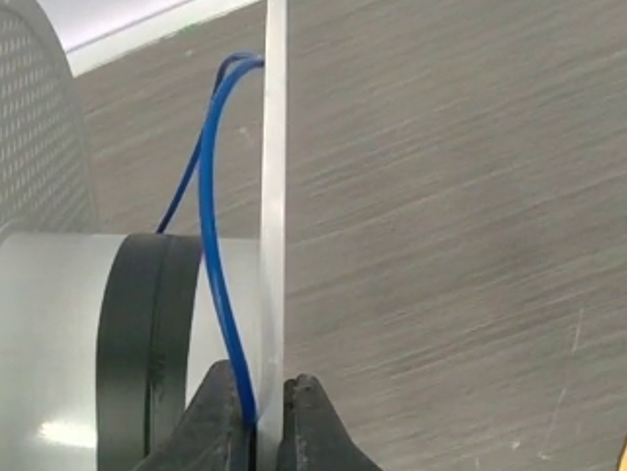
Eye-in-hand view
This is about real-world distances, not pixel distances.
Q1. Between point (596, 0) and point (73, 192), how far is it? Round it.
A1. Approx. 19 in.

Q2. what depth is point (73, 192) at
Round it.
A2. Approx. 9 in.

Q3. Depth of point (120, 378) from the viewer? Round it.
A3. Approx. 6 in.

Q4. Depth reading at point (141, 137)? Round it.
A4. Approx. 26 in.

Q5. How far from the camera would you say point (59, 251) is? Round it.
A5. Approx. 7 in.

